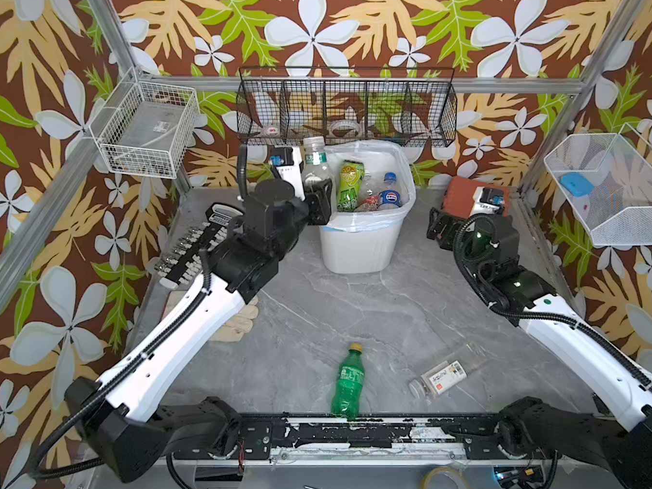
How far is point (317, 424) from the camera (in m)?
0.79
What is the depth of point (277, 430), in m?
0.77
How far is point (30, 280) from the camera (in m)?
0.62
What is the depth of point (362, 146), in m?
0.90
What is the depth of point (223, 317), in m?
0.47
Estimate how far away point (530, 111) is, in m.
1.03
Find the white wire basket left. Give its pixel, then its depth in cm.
(145, 129), 86.3 cm
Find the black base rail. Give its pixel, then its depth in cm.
(515, 435), 66.2 cm
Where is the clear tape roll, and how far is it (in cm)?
(340, 128), 99.8 cm
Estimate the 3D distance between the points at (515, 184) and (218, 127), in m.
1.01
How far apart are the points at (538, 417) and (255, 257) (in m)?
0.56
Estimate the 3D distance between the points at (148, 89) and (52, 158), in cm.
33.7
